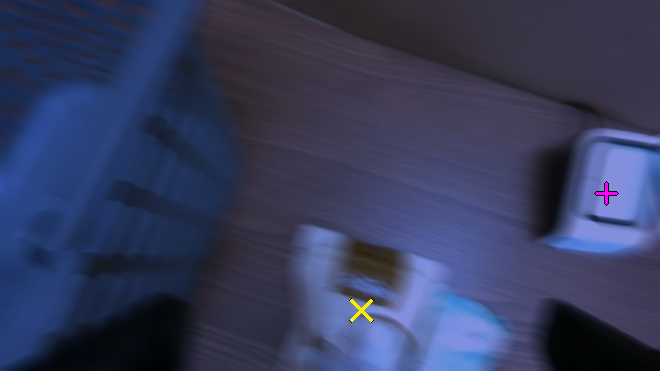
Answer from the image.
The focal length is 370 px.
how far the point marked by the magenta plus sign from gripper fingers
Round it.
36cm
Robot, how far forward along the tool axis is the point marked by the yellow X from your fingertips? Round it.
20cm
